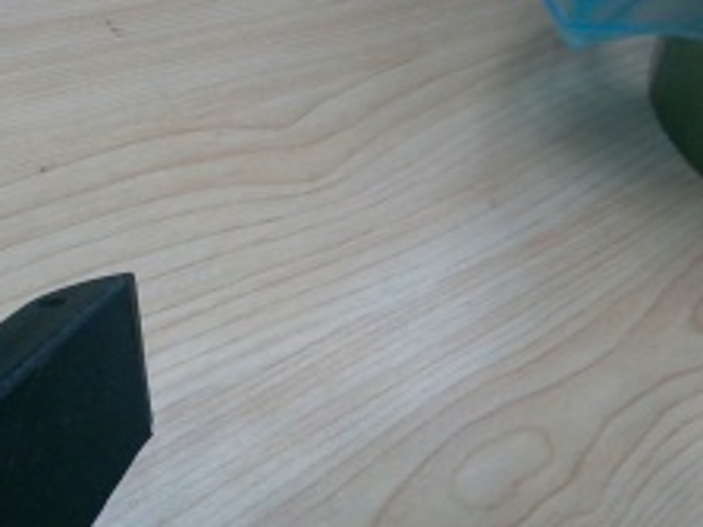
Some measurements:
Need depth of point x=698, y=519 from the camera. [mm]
Approx. 129 millimeters
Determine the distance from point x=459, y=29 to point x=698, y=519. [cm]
Approx. 18.7 centimeters
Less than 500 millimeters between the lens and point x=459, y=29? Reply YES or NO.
YES
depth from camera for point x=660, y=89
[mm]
Approx. 218 millimeters
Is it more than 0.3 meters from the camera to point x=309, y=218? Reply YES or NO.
NO
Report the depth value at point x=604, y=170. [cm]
Approx. 20.2 centimeters
